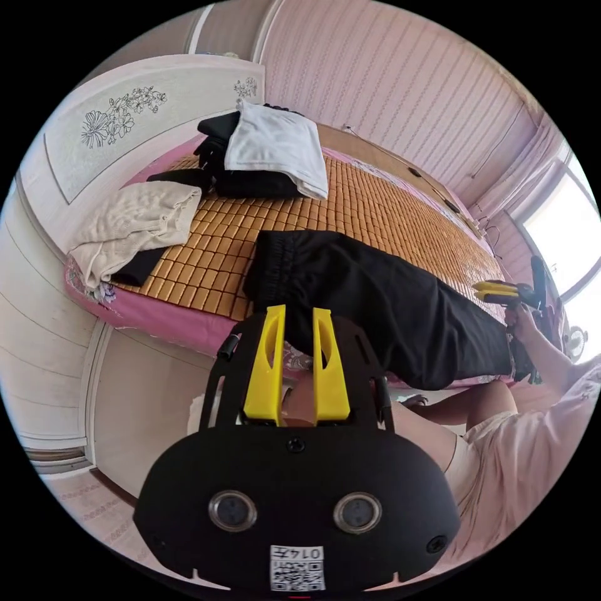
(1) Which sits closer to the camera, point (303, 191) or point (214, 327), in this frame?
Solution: point (214, 327)
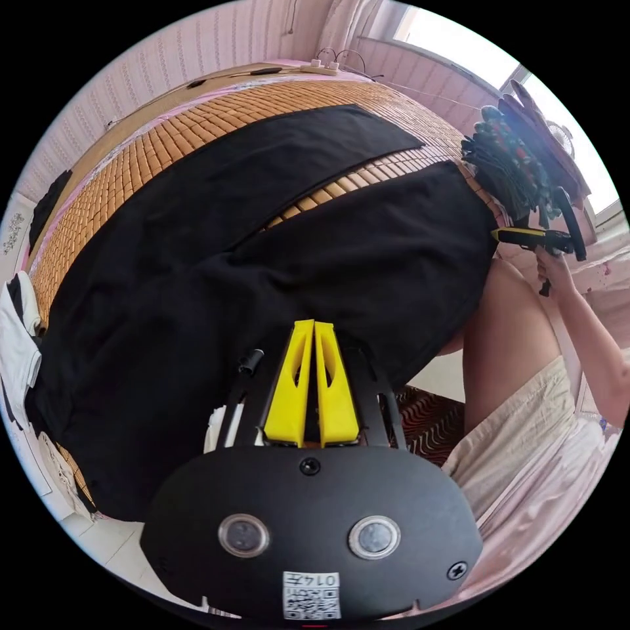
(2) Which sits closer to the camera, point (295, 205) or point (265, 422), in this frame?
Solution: point (265, 422)
